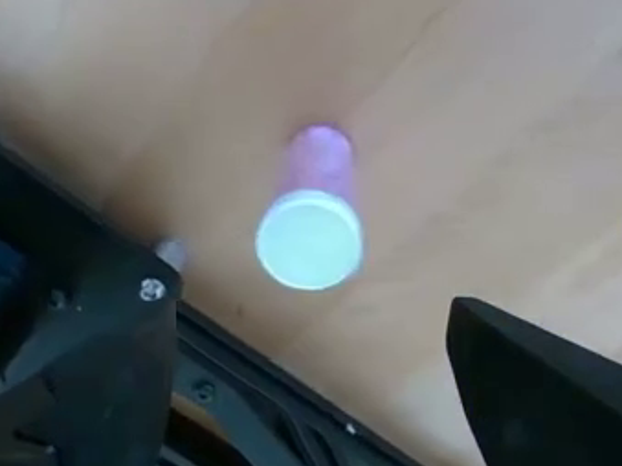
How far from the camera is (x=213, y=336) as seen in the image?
240 millimetres

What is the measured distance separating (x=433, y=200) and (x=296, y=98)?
0.06m

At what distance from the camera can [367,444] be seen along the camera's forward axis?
0.26 m

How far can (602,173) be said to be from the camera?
0.20 meters

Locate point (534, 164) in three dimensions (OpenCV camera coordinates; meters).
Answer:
(0.074, -0.023, 0.204)

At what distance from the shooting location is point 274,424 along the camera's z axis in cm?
23.5

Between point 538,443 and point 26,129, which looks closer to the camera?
point 538,443

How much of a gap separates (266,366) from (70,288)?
0.291 ft

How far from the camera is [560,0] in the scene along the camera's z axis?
17.8 centimetres

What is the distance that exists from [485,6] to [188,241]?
13.0cm

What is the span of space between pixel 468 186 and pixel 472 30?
52 millimetres

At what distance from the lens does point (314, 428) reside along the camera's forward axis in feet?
0.81

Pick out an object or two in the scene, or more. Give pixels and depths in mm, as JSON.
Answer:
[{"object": "small bottle", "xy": [309, 239], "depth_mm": 155}]

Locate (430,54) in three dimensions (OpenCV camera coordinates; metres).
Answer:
(0.036, -0.056, 0.187)

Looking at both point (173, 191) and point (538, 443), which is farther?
point (173, 191)

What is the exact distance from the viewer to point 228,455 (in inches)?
10.68

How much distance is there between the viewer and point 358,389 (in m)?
0.26

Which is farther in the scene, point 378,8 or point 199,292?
point 199,292
